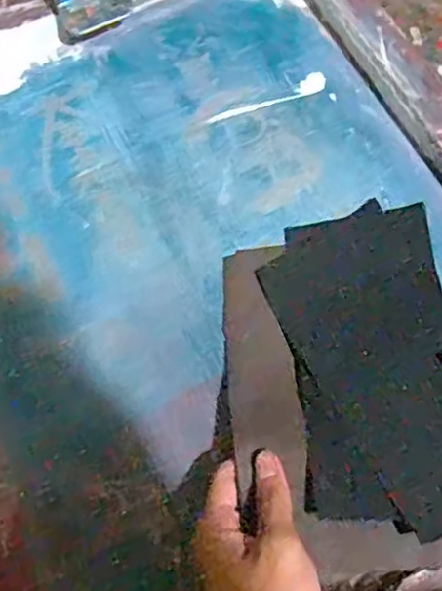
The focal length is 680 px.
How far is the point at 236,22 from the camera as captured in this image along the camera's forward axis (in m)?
0.586

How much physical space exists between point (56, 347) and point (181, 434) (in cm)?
10.6

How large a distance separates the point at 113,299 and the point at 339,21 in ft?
1.008

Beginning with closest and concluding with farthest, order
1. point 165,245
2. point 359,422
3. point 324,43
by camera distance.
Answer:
point 359,422
point 165,245
point 324,43

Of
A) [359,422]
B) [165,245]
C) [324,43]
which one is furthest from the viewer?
[324,43]

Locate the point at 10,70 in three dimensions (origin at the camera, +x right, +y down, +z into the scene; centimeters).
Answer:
(-18.5, -19.6, 58.7)

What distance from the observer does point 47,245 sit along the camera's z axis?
1.690 feet

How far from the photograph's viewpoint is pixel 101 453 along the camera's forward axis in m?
0.461

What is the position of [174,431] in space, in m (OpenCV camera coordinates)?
(-0.030, 0.089, 0.468)

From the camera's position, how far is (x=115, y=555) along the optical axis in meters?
0.435

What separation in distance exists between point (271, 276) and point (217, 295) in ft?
0.144

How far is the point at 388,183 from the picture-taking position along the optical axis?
525mm

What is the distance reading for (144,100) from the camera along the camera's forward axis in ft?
1.816

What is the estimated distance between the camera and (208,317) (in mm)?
494

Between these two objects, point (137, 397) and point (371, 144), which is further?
point (371, 144)

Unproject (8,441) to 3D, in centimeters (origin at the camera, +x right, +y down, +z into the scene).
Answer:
(-13.5, 9.1, 45.9)

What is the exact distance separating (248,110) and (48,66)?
0.604 feet

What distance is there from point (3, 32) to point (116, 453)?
37.9cm

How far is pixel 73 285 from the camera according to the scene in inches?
19.82

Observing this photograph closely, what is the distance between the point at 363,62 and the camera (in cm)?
55.8

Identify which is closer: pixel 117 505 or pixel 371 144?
pixel 117 505

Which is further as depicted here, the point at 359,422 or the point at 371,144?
the point at 371,144

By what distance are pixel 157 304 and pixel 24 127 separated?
7.61 inches
